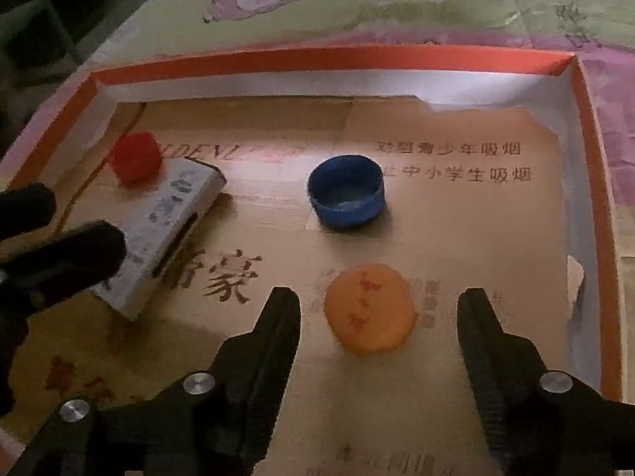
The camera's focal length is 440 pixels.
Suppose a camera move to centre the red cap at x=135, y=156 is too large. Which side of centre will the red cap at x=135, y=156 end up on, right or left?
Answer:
Right
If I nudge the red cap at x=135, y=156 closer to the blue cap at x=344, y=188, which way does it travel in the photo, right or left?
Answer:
Right
